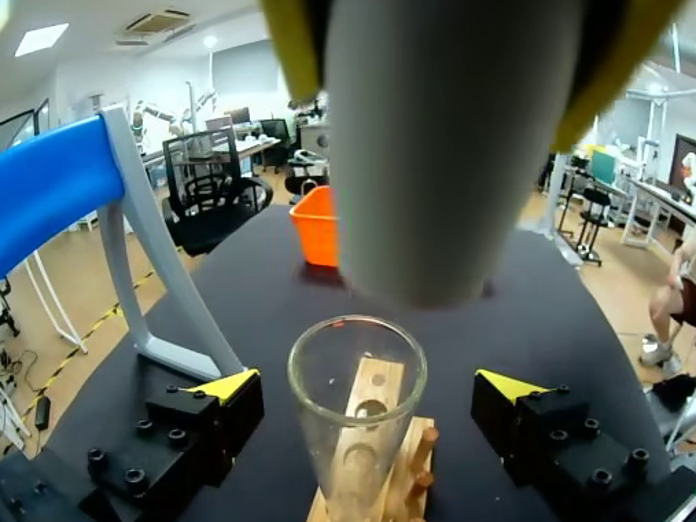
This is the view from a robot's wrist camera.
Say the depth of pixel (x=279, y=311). Its depth is about 14.5 inches.
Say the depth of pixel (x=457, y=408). Its depth is about 9.4 inches.
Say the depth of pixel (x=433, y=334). Its depth is about 12.9 inches.
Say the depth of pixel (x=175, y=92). Its depth is about 160.1 inches.
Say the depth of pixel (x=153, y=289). Its depth is about 66.9 inches.
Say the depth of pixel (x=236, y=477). Its depth is about 7.1 inches.
